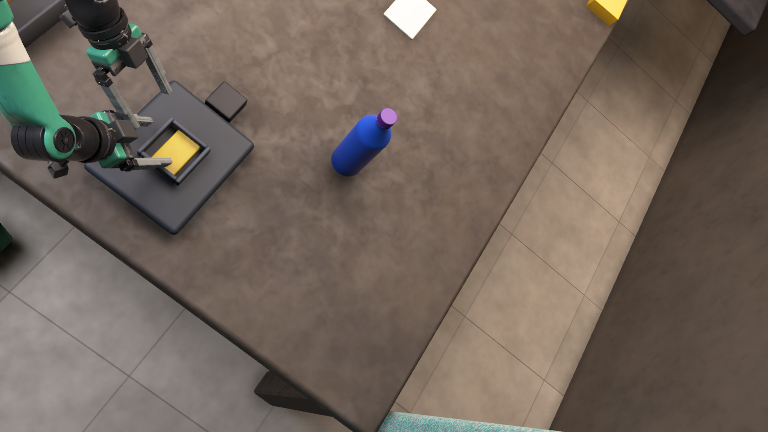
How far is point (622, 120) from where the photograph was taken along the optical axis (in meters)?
2.71

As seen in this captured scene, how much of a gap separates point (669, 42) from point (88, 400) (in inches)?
117.58

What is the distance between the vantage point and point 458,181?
1.34 m

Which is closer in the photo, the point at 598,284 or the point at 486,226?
the point at 486,226

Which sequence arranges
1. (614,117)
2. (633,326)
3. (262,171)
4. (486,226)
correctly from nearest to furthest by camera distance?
1. (262,171)
2. (486,226)
3. (633,326)
4. (614,117)

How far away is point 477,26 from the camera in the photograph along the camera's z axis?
1.48m

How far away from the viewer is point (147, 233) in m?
1.06

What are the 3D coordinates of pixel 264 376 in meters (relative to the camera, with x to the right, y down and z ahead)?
(-0.368, 0.494, 1.802)

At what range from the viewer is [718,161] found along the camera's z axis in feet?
7.92

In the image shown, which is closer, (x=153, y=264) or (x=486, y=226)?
(x=153, y=264)

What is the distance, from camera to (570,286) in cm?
235.5

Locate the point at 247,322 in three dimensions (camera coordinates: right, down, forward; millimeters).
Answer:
(-253, 198, 1088)

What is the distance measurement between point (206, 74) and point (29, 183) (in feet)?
1.25

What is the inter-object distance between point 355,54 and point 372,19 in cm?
10.9

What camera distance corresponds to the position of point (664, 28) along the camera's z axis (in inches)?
117.67

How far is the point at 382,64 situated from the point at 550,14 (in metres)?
0.56

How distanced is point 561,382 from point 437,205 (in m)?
1.26

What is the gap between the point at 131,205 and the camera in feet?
3.49

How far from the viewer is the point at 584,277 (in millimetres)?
2393

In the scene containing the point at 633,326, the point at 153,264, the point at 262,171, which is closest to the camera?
the point at 153,264

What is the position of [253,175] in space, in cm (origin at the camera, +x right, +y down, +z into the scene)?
(-25.9, -8.0, 116.4)

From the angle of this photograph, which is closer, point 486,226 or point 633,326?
point 486,226

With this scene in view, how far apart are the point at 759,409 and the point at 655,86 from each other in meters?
1.79
